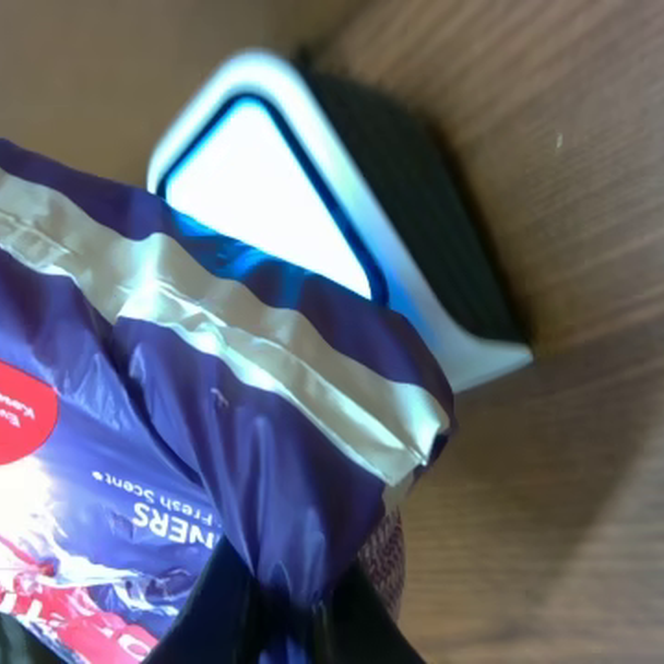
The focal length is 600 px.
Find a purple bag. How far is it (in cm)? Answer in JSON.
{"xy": [176, 412], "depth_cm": 9.0}
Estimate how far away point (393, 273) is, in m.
0.17
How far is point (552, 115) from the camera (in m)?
0.20
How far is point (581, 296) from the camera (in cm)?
19.5
